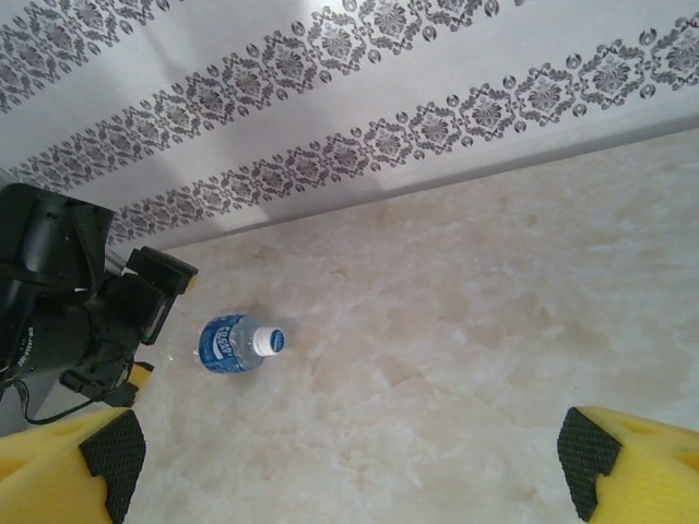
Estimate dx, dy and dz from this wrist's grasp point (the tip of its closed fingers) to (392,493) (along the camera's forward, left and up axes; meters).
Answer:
(0.251, -0.034, -0.148)

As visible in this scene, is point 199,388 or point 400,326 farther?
point 199,388

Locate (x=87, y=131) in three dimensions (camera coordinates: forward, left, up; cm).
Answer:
(60.0, 36.9, 19.1)

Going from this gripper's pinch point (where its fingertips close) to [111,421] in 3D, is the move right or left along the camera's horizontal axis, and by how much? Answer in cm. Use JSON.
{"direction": "left", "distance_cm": 4.7}

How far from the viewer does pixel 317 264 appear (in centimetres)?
56.1

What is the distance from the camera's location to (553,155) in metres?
0.490

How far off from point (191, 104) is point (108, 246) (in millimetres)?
438

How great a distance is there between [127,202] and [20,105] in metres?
0.190

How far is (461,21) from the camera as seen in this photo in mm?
400

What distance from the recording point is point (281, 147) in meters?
0.561

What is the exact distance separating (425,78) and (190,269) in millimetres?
309

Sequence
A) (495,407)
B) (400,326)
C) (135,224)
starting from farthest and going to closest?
1. (135,224)
2. (400,326)
3. (495,407)

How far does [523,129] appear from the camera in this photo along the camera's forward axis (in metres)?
0.475

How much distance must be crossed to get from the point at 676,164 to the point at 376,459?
39.0cm

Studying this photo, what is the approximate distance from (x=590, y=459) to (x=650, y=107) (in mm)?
473

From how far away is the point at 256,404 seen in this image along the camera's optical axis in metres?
0.468

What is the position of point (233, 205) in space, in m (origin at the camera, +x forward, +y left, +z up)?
(0.669, 0.182, 0.095)

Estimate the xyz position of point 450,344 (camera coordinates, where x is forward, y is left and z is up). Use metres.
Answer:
(0.401, -0.094, -0.073)

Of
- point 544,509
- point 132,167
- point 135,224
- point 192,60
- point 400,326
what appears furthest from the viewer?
point 135,224

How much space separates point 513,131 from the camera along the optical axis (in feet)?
1.574

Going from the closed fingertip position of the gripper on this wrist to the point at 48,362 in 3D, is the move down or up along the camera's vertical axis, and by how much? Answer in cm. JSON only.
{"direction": "down", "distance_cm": 2.9}

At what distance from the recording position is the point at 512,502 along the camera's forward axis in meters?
0.302

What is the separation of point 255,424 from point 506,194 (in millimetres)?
371

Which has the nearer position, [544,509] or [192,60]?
[544,509]

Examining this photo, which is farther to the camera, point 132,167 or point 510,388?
point 132,167

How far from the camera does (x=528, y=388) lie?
0.345 m

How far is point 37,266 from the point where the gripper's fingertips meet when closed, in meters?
0.262
